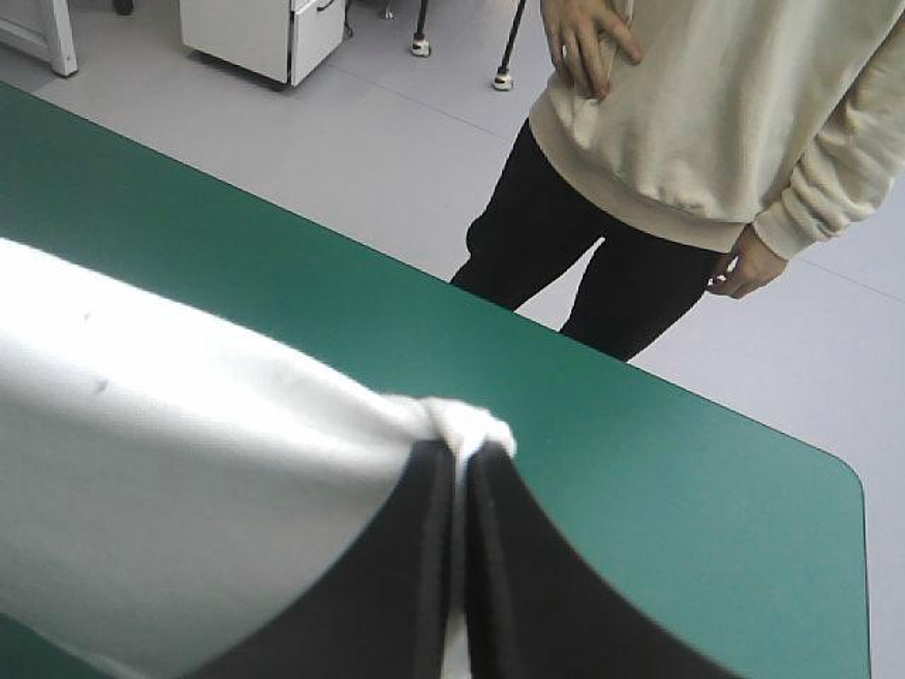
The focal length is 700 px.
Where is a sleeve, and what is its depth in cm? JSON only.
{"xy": [843, 176], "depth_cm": 79.0}
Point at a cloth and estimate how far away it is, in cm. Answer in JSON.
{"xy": [758, 113], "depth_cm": 75.6}
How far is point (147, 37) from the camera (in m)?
2.575
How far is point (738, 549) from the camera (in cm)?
62.4
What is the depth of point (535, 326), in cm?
76.5
